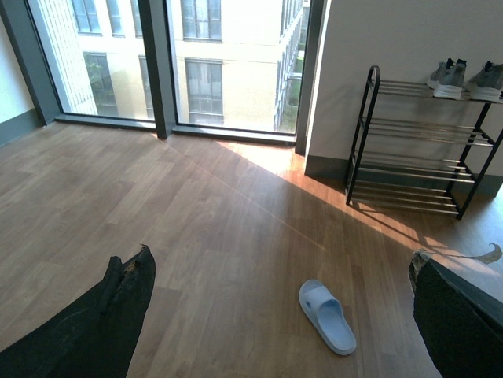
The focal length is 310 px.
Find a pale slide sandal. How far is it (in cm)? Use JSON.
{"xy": [320, 306], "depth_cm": 86.0}
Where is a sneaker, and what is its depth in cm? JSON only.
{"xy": [449, 87], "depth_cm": 108.8}
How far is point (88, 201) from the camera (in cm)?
130.1
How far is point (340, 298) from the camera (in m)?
0.924
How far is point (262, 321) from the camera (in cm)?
86.0
